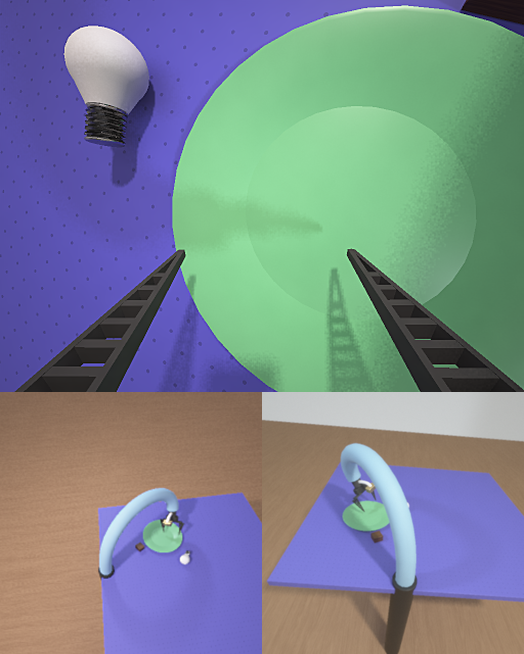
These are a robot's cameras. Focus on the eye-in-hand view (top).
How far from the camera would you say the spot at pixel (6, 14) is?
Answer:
9.0 in
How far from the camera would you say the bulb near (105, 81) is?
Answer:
5.5 in
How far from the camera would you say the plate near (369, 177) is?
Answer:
5.2 in
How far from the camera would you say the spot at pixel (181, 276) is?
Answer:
6.6 in
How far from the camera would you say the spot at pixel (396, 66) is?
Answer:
4.8 in
